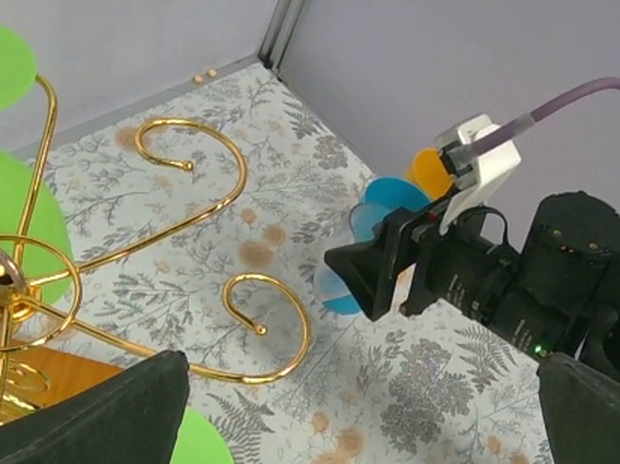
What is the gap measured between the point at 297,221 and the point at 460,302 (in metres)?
0.362

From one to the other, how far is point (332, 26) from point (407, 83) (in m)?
0.137

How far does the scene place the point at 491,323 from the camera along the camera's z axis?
1.318ft

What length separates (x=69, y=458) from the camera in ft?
0.307

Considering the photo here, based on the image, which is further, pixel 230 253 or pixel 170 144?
pixel 170 144

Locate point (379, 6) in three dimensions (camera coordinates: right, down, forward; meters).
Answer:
(0.092, -0.294, 0.787)

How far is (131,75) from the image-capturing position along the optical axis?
0.740 metres

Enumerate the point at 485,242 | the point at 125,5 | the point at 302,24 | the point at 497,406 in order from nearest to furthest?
1. the point at 485,242
2. the point at 125,5
3. the point at 497,406
4. the point at 302,24

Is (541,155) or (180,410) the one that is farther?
(541,155)

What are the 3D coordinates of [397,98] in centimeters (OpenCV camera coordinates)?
(12.4, -18.7, 83.4)

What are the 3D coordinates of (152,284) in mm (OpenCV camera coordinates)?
(-165, 57, 635)

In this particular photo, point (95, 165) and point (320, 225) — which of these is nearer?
point (95, 165)

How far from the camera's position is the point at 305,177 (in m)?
0.799

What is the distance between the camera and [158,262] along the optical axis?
2.138ft

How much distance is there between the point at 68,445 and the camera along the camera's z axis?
0.307 ft

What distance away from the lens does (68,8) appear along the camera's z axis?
595mm

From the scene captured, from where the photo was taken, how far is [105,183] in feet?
2.255

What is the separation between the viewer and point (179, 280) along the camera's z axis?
0.648 meters

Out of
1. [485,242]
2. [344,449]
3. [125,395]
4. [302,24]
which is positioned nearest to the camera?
[125,395]

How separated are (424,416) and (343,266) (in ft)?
0.881

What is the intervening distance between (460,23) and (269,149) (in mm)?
291

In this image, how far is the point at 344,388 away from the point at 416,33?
46.1 centimetres

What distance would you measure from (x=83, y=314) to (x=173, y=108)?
0.312m
